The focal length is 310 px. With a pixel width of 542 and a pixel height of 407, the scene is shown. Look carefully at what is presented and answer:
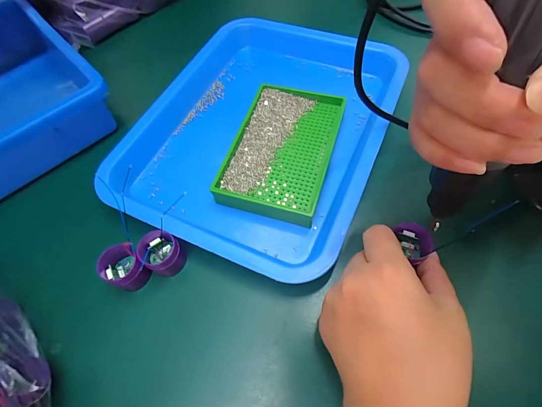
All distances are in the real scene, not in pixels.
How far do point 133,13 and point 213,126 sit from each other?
0.245 meters

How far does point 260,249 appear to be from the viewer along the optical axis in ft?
0.831

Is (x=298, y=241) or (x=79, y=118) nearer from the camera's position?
(x=298, y=241)

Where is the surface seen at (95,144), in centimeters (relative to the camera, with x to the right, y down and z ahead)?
(-18.5, -6.3, 32.3)

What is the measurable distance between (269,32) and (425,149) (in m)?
0.297

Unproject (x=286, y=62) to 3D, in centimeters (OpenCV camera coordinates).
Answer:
(1.9, -17.2, 37.3)

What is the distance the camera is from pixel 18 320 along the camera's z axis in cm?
22.6

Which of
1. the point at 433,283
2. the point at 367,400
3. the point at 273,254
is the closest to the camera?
the point at 367,400

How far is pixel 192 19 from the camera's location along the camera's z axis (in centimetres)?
50.0

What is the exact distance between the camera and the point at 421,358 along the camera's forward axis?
15.1 centimetres

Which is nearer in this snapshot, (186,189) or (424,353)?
(424,353)

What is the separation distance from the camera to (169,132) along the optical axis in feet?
1.060

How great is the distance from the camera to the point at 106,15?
411 millimetres

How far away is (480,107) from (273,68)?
11.42 inches

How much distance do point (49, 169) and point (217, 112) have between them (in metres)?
0.177

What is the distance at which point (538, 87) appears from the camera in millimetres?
108

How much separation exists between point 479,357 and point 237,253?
0.180m

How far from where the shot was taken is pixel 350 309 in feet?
0.568

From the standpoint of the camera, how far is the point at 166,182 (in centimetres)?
29.4

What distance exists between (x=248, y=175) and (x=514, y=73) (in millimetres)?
194

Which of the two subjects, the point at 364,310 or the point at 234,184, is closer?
the point at 364,310

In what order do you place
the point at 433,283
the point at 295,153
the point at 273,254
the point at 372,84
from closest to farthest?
the point at 433,283 < the point at 273,254 < the point at 295,153 < the point at 372,84

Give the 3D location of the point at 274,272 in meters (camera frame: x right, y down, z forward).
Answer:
(0.003, 0.049, 0.220)
